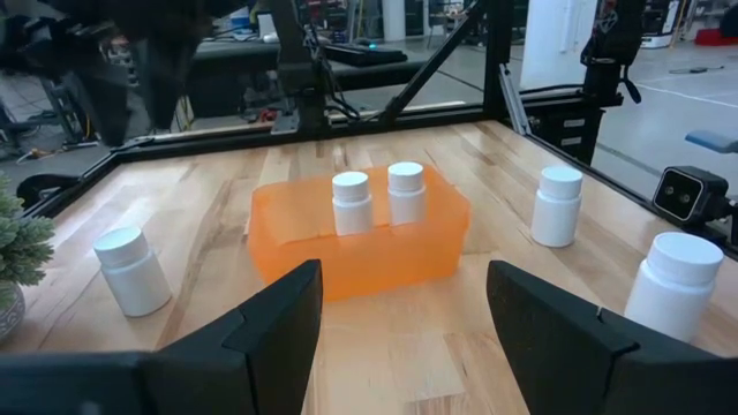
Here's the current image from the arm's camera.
If you measured from the camera, would the surface at (564, 108) or the surface at (705, 173) be closer?
a) the surface at (564, 108)
b) the surface at (705, 173)
-> b)
If you measured from the camera, would the surface at (218, 88) or the surface at (211, 339) be closer?
a) the surface at (211, 339)
b) the surface at (218, 88)
-> a)
If you measured from the camera, would the surface at (650, 210) or the surface at (201, 103) be closer?
a) the surface at (201, 103)
b) the surface at (650, 210)
-> b)
Need depth of the surface at (209, 85) from the camera.
a) 566 millimetres
b) 175 millimetres
c) 1016 millimetres
d) 315 millimetres
-> c)
Determine the distance from the surface at (209, 85) to the surface at (218, 88).
a) 12 millimetres
b) 24 millimetres
-> b)
